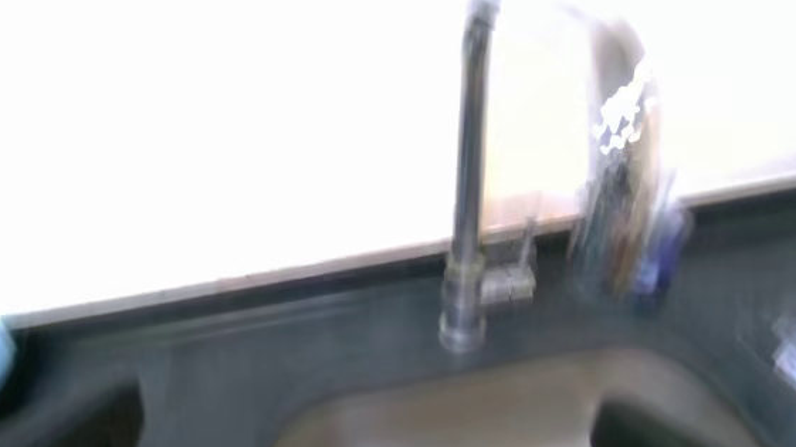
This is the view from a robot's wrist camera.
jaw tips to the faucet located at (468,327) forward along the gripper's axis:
0.340 metres.
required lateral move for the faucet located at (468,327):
Right.
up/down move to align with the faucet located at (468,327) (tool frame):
Down: 0.244 metres.
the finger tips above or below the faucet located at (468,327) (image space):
Below.
